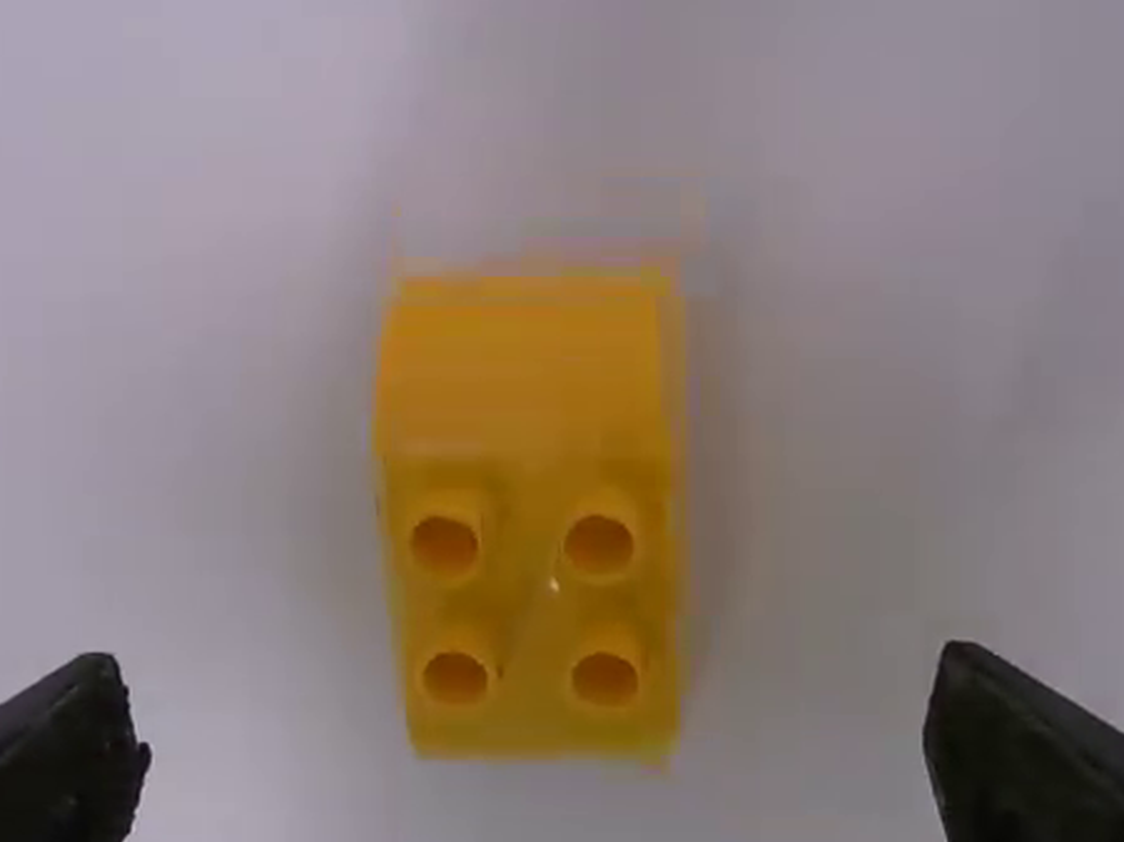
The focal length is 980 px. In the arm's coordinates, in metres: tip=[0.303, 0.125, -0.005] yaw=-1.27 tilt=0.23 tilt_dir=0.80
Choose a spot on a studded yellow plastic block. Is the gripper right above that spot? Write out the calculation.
Studded yellow plastic block: at (534, 412)
Where the gripper would land: (539, 658)
Offset right in the picture ~ -0.001 m
Offset up in the picture ~ 0.027 m
Picture right, in the arm's axes = (cos(yaw), sin(yaw)) = (cos(-1.27), sin(-1.27)) = (0.296, -0.955)
Picture up, in the arm's axes = (-sin(yaw), cos(yaw)) = (0.955, 0.296)
Move = offset right * picture right + offset up * picture up = -0.001 * (0.296, -0.955) + 0.027 * (0.955, 0.296) = (0.025, 0.009) m
Goal = tip + move = (0.303, 0.125) + (0.025, 0.009) = (0.328, 0.134) m
Length of the move = sqrt(0.025**2 + 0.009**2) = 0.027 m
Lined up (within 0.02 m)? 0.027 >= 0.02, so no
